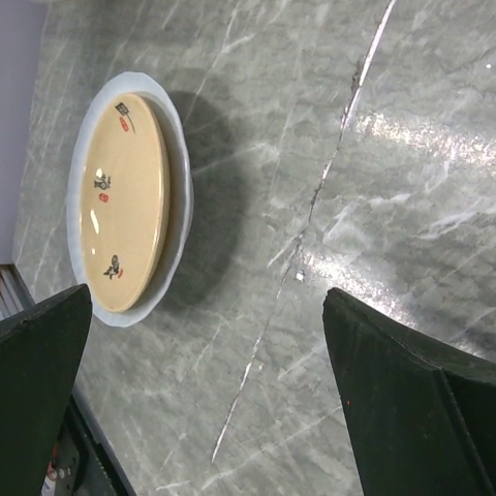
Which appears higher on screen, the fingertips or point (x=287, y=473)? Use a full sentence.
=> In the picture, the fingertips appear higher than point (x=287, y=473).
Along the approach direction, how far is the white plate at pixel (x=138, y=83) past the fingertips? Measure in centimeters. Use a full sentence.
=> The approach depth from the fingertips to the white plate at pixel (x=138, y=83) is about 17.5 centimeters.
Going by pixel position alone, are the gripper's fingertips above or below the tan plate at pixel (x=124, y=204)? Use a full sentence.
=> The gripper's fingertips appear below the tan plate at pixel (x=124, y=204) in the frame.
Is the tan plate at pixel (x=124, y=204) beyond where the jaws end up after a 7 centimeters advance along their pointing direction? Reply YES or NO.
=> YES
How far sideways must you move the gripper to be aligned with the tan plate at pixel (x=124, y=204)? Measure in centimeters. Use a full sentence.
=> To line the gripper up with the tan plate at pixel (x=124, y=204), it needs to move 6.8 centimeters left.
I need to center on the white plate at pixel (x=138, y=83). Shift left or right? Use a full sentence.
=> The white plate at pixel (x=138, y=83) lies to the gripper's left.
